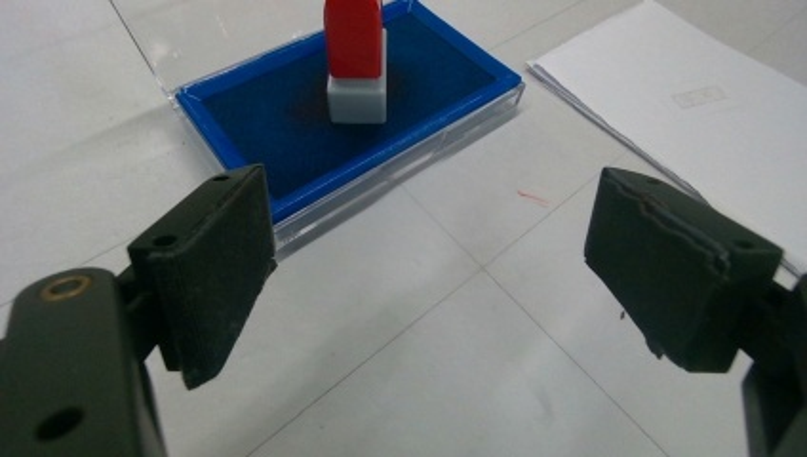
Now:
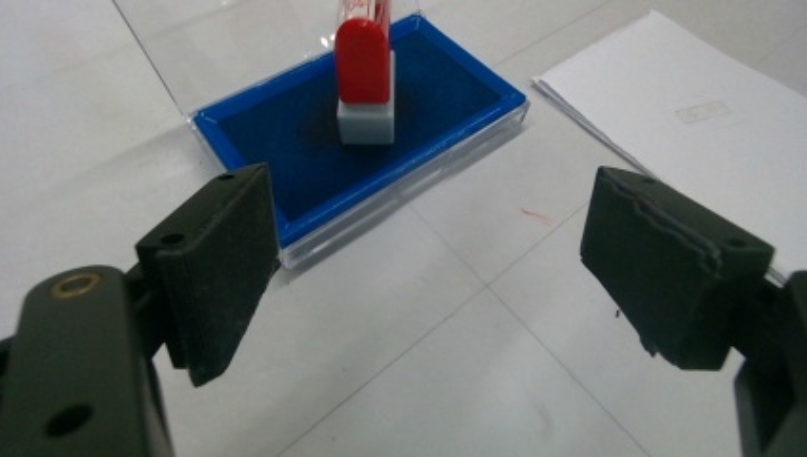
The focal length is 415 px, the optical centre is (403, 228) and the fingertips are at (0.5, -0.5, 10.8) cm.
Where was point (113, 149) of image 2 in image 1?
[90, 128]
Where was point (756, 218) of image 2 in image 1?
[755, 203]
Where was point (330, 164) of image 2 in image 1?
[319, 143]
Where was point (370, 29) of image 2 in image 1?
out of view
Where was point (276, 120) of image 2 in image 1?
[264, 99]
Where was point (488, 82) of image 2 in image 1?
[483, 64]
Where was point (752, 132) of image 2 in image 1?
[749, 117]
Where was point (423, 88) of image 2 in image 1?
[416, 69]
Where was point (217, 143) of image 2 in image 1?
[201, 122]
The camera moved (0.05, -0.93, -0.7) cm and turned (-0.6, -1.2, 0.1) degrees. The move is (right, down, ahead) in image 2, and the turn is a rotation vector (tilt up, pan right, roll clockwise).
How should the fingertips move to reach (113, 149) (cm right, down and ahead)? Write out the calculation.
Match in image 1: (90, 128)
Lens distortion: small
Corrected for the turn = (90, 128) rotated by (0.6, 1.2, -0.1) degrees = (102, 125)
Shift in y = 125 - 149 = -24 px
Pixels from centre = 125 - 228 = -103 px
Depth = (focal length * move down - pixels from centre * move ahead) / shift = (415 * (-0.93) - (-103) * (-0.7)) / (-24) = (-385.95 - 72.1) / (-24) = -458.05 / (-24) = 19.1 cm
Right of the camera: about -13.5 cm
Down from the camera: about -3.7 cm
From the fingertips = (right, down, depth) - fingertips = (-13.5, -3.7, 19.1) - (0.5, -0.5, 10.8) = (-14.0, -3.2, 8.3) cm
Would closing now pinch that exact spot? no
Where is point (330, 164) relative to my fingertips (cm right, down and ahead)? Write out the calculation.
Match in image 1: (319, 143)
Lens distortion: small
Corrected for the turn = (319, 143) rotated by (0.6, 1.2, -0.1) degrees = (328, 139)
Shift in y = 139 - 164 = -25 px
Pixels from centre = 139 - 228 = -89 px
Depth = (focal length * move down - pixels from centre * move ahead) / shift = (415 * (-0.93) - (-89) * (-0.7)) / (-25) = (-385.95 - 62.3) / (-25) = -448.25 / (-25) = 17.9 cm
Right of the camera = (x - centre x) * depth / focal length = (330 - 403) * 17.9 / 415 = -3.1 cm
Down from the camera = (y - centre y) * depth / focal length = (164 - 228) * 17.9 / 415 = -2.8 cm
From the fingertips = (right, down, depth) - fingertips = (-3.1, -2.8, 17.9) - (0.5, -0.5, 10.8) = (-3.6, -2.3, 7.1) cm
Would closing now pinch that exact spot? no
